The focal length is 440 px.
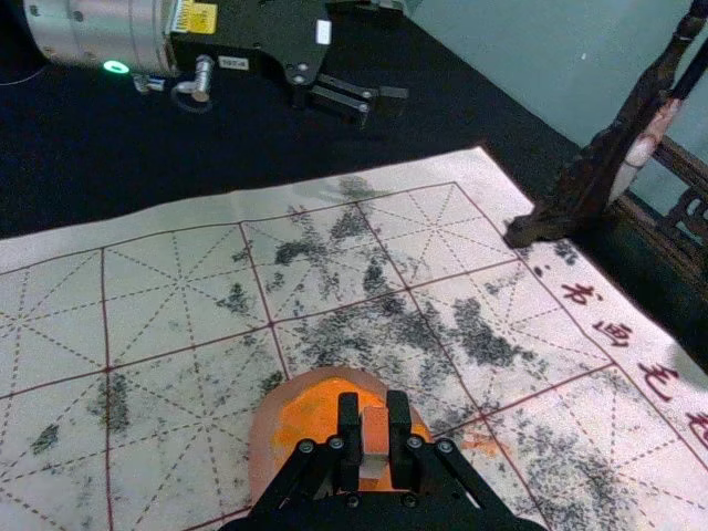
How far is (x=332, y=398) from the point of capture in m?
0.234

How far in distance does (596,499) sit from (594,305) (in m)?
0.133

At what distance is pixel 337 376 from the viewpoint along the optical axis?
0.244m

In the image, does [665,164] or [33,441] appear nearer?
[33,441]

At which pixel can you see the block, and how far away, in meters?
(376, 430), 0.152 meters

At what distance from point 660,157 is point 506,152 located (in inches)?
7.11

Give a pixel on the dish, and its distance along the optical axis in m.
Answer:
[266,439], 0.220 m

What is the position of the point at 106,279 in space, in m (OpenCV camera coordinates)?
(-0.166, 0.009, 0.294)

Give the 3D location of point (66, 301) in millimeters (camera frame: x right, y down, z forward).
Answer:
(-185, 23, 281)

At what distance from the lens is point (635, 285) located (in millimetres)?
320

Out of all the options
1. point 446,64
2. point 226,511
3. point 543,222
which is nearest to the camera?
point 226,511

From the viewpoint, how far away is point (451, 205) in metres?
0.373

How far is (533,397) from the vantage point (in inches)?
10.10

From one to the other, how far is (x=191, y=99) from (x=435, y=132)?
25.6 centimetres

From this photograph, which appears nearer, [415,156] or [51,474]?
[51,474]

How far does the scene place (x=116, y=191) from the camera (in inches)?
13.91

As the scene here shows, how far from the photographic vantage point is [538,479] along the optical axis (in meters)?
0.226

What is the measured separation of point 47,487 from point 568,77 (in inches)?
20.90

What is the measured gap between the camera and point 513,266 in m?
0.329
